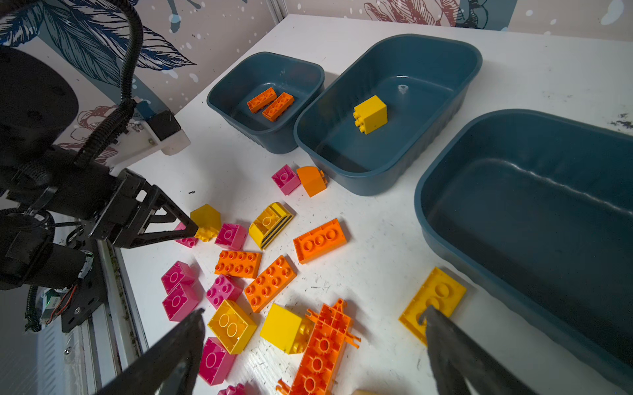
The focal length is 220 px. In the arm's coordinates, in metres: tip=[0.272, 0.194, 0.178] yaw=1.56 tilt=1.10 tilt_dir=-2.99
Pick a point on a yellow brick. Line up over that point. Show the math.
Yellow brick: at (286, 329)
Where the gripper would land: (364, 340)
Error right in the picture ≈ -0.071 m
Error up in the picture ≈ 0.009 m
Picture right, in the arm's axes = (cos(yaw), sin(yaw)) = (cos(1.56), sin(1.56)) = (0.011, 1.000)
Picture up, in the arm's axes = (-sin(yaw), cos(yaw)) = (-1.000, 0.011)
Move = error right · picture right + error up · picture up = -0.071 · (0.011, 1.000) + 0.009 · (-1.000, 0.011) = (-0.010, -0.071) m
New position = tip + move = (0.272, 0.194) + (-0.010, -0.071) = (0.262, 0.123) m
Length of the move = √((-0.010)² + (-0.071)²) = 0.072 m
Lined up already (within 0.02 m)? 0.072 ≥ 0.02, so no
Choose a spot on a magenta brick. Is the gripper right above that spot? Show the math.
Magenta brick: at (231, 236)
Where the gripper would land: (364, 340)
Error right in the picture ≈ -0.168 m
Error up in the picture ≈ 0.122 m
Picture right, in the arm's axes = (cos(yaw), sin(yaw)) = (cos(1.56), sin(1.56)) = (0.011, 1.000)
Picture up, in the arm's axes = (-sin(yaw), cos(yaw)) = (-1.000, 0.011)
Move = error right · picture right + error up · picture up = -0.168 · (0.011, 1.000) + 0.122 · (-1.000, 0.011) = (-0.124, -0.167) m
New position = tip + move = (0.272, 0.194) + (-0.124, -0.167) = (0.148, 0.027) m
Length of the move = √((-0.124)² + (-0.167)²) = 0.208 m
Lined up (within 0.02 m)? 0.208 ≥ 0.02, so no
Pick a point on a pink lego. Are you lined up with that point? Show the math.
Pink lego: at (286, 180)
Where the gripper would land: (364, 340)
Error right in the picture ≈ -0.086 m
Error up in the picture ≈ 0.196 m
Picture right, in the arm's axes = (cos(yaw), sin(yaw)) = (cos(1.56), sin(1.56)) = (0.011, 1.000)
Picture up, in the arm's axes = (-sin(yaw), cos(yaw)) = (-1.000, 0.011)
Move = error right · picture right + error up · picture up = -0.086 · (0.011, 1.000) + 0.196 · (-1.000, 0.011) = (-0.197, -0.084) m
New position = tip + move = (0.272, 0.194) + (-0.197, -0.084) = (0.075, 0.110) m
Length of the move = √((-0.197)² + (-0.084)²) = 0.214 m
Lined up (within 0.02 m)? 0.214 ≥ 0.02, so no
